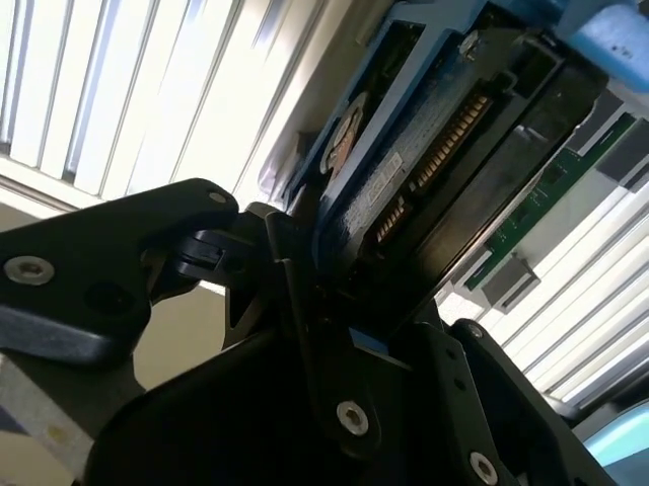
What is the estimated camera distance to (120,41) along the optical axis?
8.74 inches

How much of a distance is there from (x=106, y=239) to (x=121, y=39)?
194mm

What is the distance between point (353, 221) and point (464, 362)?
49 millimetres

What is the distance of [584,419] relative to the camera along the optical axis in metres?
0.371

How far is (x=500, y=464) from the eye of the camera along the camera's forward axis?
73 mm

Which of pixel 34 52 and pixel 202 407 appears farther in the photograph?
pixel 34 52

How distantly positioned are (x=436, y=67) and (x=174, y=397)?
0.102 m

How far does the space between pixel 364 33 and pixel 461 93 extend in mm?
143

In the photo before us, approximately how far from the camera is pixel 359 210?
118 mm

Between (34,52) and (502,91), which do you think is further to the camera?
(34,52)

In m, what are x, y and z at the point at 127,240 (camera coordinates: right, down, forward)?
(-0.040, 0.000, 0.081)

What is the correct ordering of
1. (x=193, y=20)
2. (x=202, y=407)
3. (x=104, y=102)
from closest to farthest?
(x=202, y=407), (x=193, y=20), (x=104, y=102)

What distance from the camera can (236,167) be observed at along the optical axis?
0.851 feet

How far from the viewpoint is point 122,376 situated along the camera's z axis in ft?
0.219

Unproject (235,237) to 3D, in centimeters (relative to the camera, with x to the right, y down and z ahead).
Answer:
(-2.4, -0.1, 11.0)

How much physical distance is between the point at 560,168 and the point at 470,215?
0.185m

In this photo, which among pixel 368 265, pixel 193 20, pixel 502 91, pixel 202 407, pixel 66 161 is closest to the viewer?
pixel 202 407

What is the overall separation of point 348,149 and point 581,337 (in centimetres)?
30.5

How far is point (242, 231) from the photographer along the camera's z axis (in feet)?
0.374

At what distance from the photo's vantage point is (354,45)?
217 millimetres

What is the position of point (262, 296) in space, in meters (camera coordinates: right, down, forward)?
(-0.015, 0.014, 0.099)

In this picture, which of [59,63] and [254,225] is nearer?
[254,225]

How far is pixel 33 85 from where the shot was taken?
23.6 centimetres
